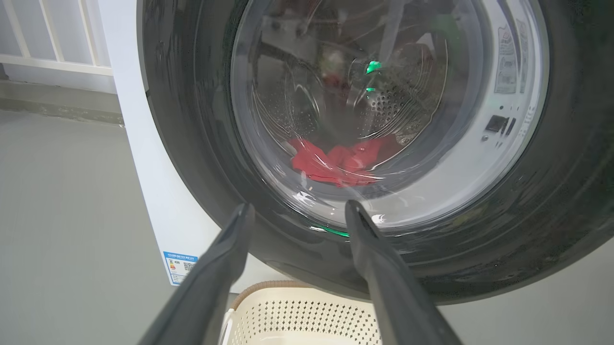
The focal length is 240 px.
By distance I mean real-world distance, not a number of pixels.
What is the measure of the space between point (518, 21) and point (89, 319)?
0.722 metres

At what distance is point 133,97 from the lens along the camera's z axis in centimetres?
26.3

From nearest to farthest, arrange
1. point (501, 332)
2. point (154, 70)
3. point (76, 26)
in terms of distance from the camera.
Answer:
point (154, 70)
point (501, 332)
point (76, 26)

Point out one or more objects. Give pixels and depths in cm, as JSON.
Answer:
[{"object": "white washing machine", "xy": [165, 201], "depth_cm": 35.2}]

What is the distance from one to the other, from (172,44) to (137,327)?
46.4 cm

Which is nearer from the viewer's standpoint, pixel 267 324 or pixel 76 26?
pixel 267 324

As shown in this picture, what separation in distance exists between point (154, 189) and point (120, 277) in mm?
265

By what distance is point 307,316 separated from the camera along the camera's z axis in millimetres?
448

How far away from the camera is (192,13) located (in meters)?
0.205

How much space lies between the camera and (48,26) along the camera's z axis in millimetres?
785

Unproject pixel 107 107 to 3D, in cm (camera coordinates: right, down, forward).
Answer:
(-77.0, -23.4, 89.6)

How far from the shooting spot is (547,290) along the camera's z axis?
622mm

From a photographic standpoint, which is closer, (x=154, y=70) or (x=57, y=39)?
(x=154, y=70)

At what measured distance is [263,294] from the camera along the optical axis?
42.4 centimetres

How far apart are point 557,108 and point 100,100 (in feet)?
4.275

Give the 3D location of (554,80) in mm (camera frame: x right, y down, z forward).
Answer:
(249, -88, 223)

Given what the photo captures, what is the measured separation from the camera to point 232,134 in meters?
0.289

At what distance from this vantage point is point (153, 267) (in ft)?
1.592
